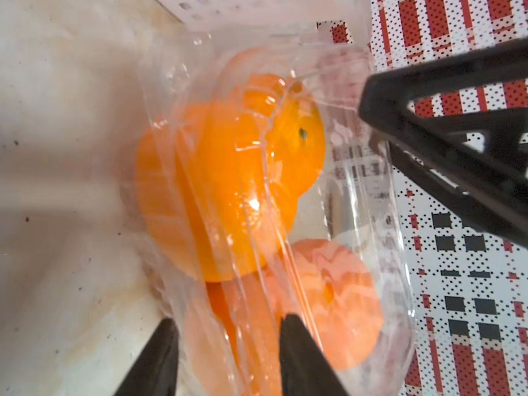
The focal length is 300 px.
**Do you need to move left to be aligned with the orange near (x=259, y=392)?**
Nope

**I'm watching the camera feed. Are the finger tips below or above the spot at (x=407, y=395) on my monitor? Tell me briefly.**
In the photo, the finger tips are above the spot at (x=407, y=395).

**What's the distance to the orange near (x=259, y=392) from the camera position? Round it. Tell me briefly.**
Approximately 5 in.

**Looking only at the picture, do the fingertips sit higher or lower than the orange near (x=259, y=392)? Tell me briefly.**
In the picture, the fingertips appear higher than the orange near (x=259, y=392).

